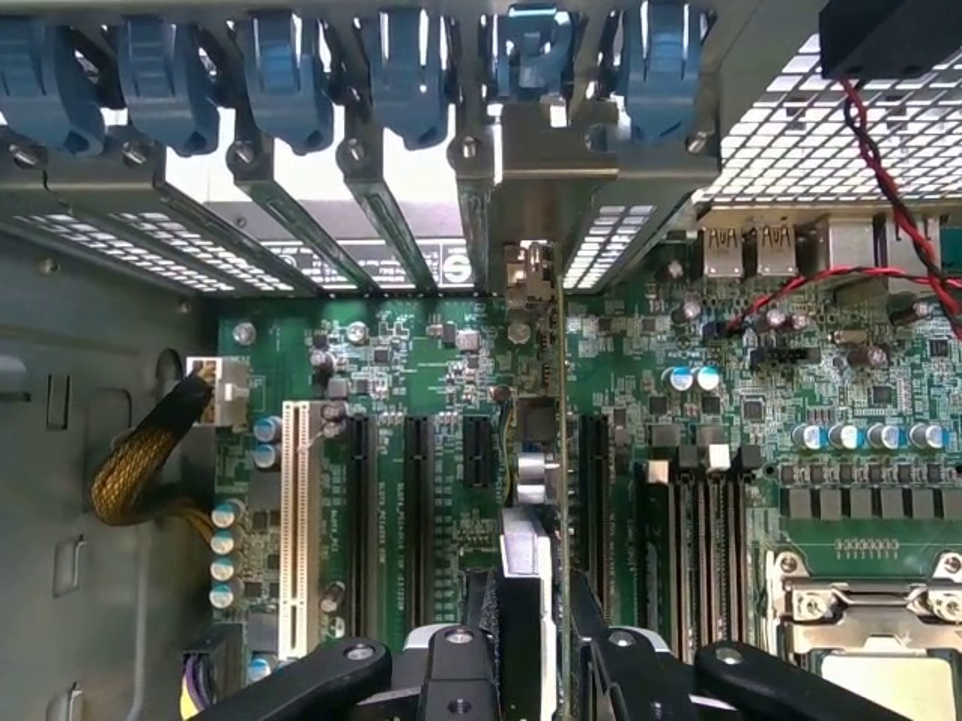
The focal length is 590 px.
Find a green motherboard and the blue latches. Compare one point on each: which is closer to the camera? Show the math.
Green motherboard: pixel (423, 361), depth ≈ 21.6 cm
Blue latches: pixel (405, 66), depth ≈ 9.2 cm
Comparison: 9.2 < 21.6
Answer: blue latches
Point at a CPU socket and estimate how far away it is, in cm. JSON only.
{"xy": [872, 637], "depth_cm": 19.8}
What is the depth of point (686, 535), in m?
0.204
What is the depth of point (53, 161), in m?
0.107
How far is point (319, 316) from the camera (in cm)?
21.8
